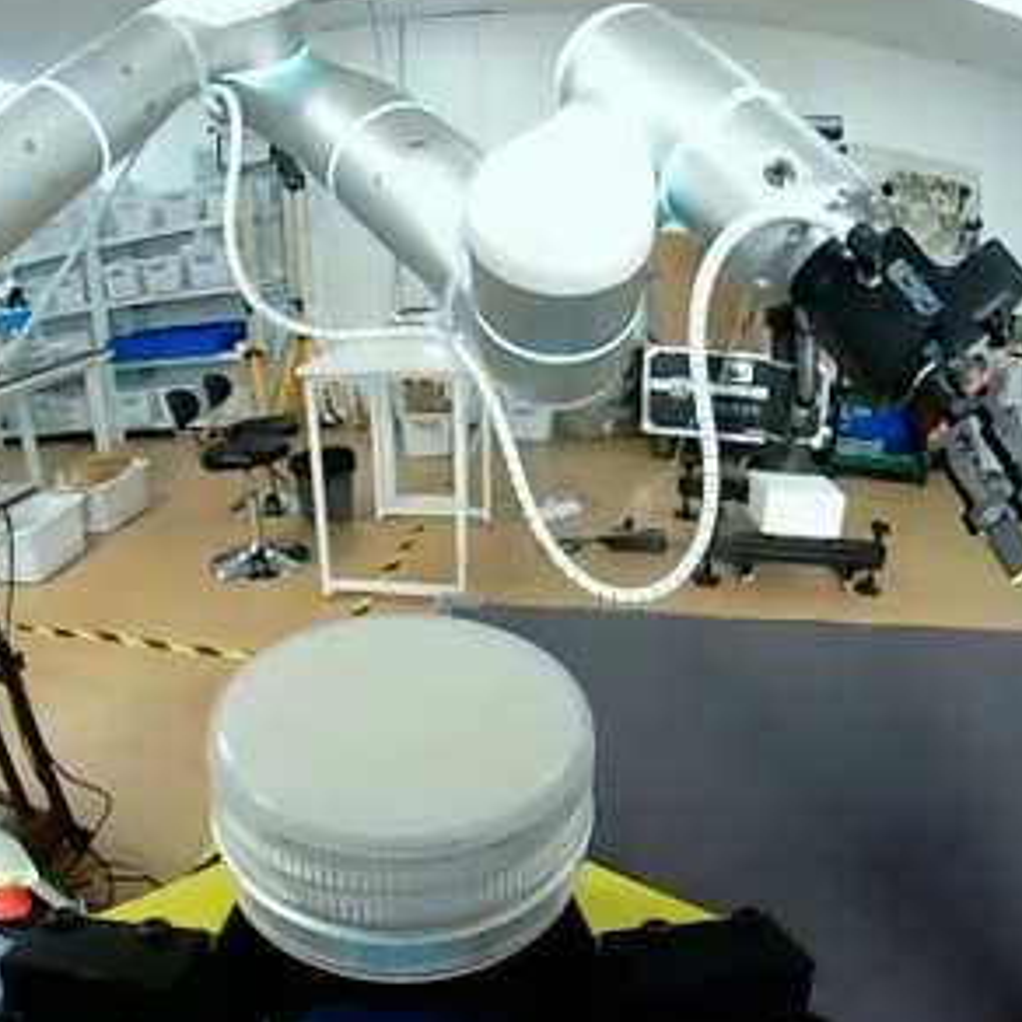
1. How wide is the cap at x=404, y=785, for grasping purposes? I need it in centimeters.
4.1
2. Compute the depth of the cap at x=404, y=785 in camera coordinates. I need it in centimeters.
7.3
